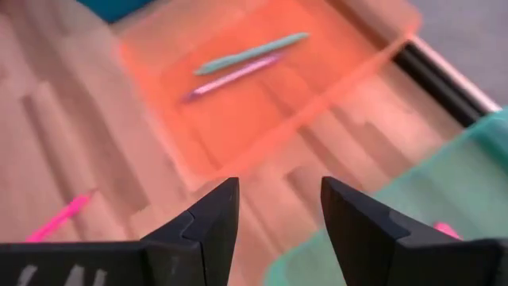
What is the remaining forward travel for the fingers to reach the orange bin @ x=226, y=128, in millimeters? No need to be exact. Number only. 192
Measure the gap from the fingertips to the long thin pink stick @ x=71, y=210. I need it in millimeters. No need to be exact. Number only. 296
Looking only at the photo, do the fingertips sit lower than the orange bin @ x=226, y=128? yes
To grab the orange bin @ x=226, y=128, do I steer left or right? left
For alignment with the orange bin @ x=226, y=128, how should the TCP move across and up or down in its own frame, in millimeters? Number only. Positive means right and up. (-49, -33)
